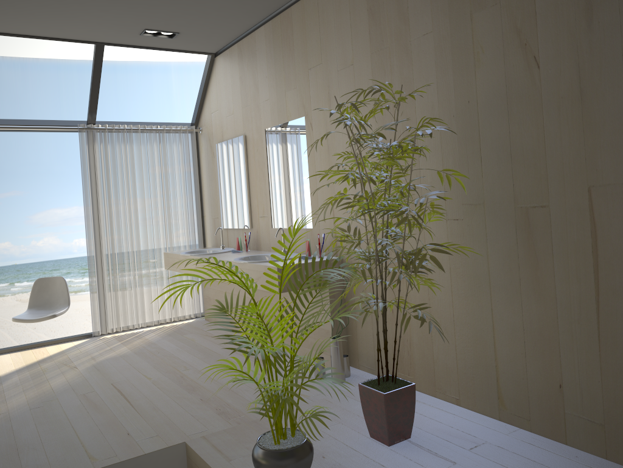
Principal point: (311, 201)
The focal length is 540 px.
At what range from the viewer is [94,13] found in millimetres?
4165

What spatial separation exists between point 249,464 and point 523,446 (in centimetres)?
126

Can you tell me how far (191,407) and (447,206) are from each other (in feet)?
6.33

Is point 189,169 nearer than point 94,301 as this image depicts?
No

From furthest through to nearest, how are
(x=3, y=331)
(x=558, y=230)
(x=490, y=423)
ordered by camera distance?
(x=3, y=331)
(x=490, y=423)
(x=558, y=230)

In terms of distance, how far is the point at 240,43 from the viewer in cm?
499

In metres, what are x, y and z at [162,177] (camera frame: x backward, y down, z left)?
(-5.71, -0.25, 1.58)

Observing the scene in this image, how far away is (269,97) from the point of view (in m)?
4.59

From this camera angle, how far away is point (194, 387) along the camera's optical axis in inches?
143

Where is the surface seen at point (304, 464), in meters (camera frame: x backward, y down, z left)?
(-2.16, 1.05, 0.03)

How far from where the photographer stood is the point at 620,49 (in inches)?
84.8

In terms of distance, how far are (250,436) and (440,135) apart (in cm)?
190

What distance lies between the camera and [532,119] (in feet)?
8.22

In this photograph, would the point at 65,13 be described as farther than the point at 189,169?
No

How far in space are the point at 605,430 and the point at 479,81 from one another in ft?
5.55

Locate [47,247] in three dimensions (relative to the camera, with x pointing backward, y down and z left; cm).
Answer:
(-1434, 122, 704)

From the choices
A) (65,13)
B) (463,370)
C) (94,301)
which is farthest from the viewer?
(94,301)

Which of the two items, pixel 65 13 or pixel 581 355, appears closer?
pixel 581 355

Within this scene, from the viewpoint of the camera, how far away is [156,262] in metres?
5.65

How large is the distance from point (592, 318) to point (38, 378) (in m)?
3.81

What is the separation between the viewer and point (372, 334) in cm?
360

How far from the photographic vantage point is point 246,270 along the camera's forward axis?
3.95 metres

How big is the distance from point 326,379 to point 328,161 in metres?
1.96
